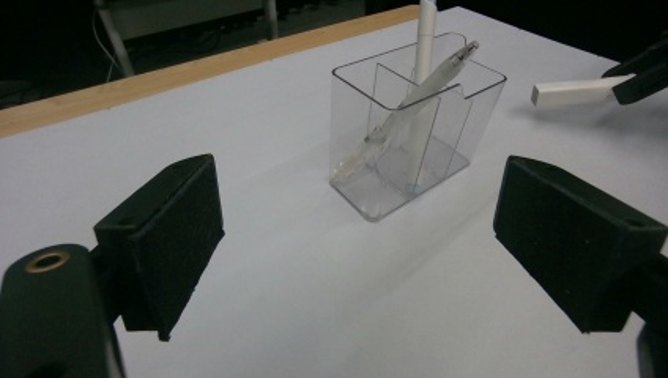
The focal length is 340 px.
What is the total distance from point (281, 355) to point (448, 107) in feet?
0.612

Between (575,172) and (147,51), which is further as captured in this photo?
(147,51)

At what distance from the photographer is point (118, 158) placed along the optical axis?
0.313m

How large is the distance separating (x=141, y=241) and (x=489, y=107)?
26.7 centimetres

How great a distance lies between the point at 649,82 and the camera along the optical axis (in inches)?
12.57

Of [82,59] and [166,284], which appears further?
[82,59]

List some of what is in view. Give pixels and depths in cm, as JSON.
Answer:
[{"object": "tube", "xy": [572, 93], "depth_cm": 35.9}, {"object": "pen", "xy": [410, 103], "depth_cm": 22.0}, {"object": "holder", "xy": [413, 128], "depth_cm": 21.7}]

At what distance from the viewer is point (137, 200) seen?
0.074 m

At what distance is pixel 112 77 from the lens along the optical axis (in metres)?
1.606

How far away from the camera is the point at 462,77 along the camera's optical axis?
287mm

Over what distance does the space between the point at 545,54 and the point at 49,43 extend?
6.037 ft

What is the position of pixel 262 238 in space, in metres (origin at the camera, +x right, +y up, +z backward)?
(-0.053, -0.037, -0.254)

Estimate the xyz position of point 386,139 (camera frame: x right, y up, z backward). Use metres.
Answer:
(0.032, 0.031, -0.210)

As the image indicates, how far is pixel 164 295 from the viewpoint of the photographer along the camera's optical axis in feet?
0.241

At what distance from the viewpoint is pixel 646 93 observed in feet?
1.061

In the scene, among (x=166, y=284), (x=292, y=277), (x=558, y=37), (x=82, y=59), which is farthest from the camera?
(x=82, y=59)

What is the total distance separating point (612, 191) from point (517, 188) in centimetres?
28.7

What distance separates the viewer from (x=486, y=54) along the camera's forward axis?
0.494 metres
